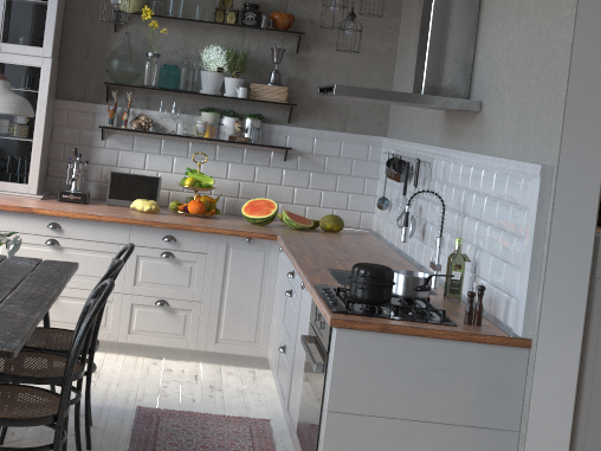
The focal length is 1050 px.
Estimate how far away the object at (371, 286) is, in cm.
420.1
